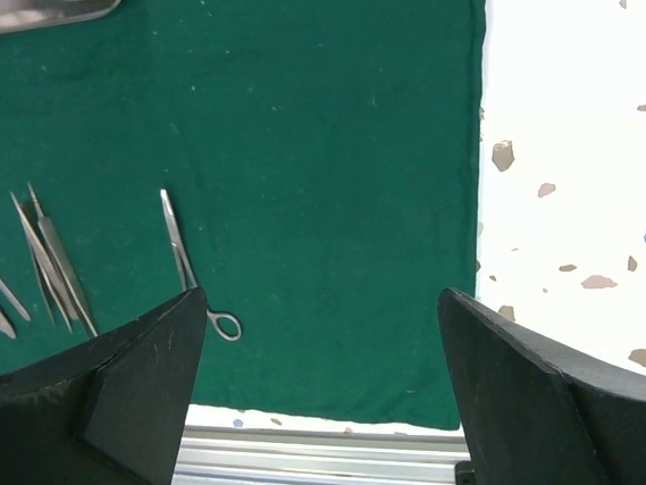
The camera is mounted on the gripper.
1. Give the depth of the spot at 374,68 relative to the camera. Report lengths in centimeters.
Roughly 24.3 cm from the viewpoint.
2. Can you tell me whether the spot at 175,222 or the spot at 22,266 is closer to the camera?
The spot at 175,222 is in front.
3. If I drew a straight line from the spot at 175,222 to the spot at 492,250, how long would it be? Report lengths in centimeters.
21.8 cm
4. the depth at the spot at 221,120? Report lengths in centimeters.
Depth: 27.6 cm.
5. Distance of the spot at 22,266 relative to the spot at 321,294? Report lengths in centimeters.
Somewhere around 26.6 cm.
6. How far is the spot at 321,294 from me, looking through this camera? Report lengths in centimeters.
Its depth is about 33.0 cm.
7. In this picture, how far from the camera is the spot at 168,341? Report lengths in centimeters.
11.4 cm from the camera.
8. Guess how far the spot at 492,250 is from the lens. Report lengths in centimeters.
28.8 cm.
